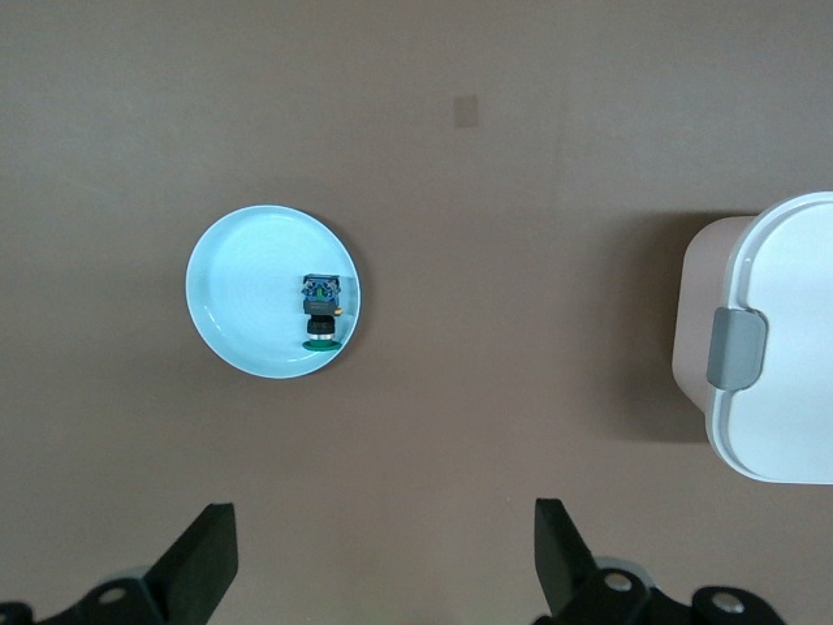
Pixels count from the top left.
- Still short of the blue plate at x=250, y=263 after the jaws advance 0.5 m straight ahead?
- no
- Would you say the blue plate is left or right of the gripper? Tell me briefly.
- Confirmed: left.
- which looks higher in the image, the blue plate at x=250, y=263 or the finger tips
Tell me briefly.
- In the image, the blue plate at x=250, y=263 appears higher than the finger tips.
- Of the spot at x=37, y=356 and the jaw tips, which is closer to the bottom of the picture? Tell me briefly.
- The jaw tips are nearer the bottom of the picture than the spot at x=37, y=356.
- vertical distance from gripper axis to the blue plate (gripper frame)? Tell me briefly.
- Looks like 0.087 m up.
